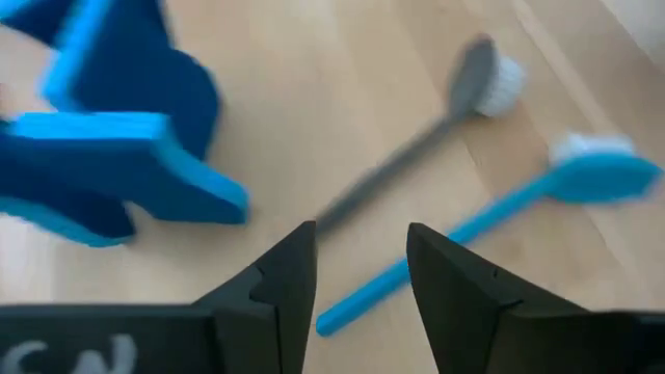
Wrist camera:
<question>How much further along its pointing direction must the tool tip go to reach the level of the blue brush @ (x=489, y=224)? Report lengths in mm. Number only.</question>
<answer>75</answer>
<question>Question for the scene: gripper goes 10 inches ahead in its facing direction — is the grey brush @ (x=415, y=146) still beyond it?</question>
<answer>no</answer>
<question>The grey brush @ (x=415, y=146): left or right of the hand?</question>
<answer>right</answer>
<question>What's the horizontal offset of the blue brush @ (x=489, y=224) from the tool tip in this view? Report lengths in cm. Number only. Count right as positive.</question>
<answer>+7.9</answer>
